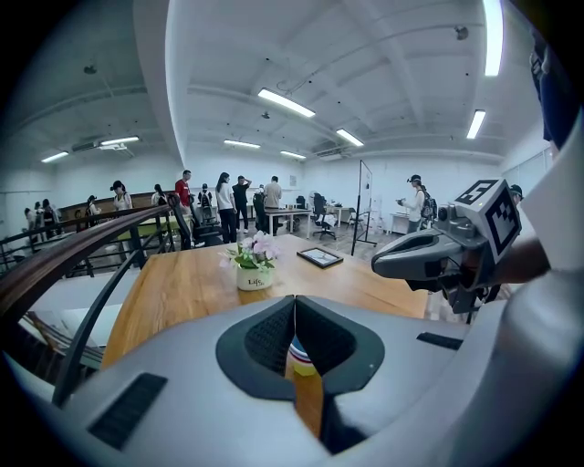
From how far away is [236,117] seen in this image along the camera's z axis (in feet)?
10.616

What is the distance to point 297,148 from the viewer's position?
5865 mm

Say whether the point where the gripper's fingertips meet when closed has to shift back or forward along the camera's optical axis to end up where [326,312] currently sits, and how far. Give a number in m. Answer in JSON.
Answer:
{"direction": "back", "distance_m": 0.035}

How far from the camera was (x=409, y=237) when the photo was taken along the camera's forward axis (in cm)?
15.9

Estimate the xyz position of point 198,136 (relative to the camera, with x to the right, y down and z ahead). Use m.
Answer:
(-3.314, -3.337, 3.727)

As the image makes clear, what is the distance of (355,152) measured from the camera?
16.090 feet

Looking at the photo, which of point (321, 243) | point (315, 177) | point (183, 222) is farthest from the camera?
point (315, 177)

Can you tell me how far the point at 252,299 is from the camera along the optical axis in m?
0.386

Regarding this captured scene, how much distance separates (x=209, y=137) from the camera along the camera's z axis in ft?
13.008

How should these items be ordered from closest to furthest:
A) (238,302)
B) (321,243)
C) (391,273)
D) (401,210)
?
(391,273), (238,302), (321,243), (401,210)

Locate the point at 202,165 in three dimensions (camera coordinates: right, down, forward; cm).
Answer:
(-342.1, -247.7, 438.5)

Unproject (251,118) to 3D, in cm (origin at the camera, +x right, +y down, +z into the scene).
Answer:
(-125.0, -343.1, 340.5)

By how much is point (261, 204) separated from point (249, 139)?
344.5 cm

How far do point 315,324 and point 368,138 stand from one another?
6.095 metres

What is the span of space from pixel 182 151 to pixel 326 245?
15.347ft

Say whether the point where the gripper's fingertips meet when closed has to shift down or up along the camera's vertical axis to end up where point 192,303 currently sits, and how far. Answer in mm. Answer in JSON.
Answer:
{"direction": "down", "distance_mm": 165}

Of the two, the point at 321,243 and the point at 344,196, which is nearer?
the point at 321,243

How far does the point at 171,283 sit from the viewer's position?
0.399 meters

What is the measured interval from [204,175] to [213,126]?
1843 millimetres

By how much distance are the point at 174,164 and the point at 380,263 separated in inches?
240.53

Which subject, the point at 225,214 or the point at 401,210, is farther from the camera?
the point at 401,210

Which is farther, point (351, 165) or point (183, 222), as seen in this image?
point (351, 165)

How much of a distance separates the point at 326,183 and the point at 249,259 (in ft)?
21.326

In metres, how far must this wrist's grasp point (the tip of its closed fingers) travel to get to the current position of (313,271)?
0.486

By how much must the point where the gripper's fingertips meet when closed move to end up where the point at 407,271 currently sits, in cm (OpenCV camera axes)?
(11.9, -0.8, 1.3)

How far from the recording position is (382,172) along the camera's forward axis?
176.62 inches

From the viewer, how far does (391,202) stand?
4307 millimetres
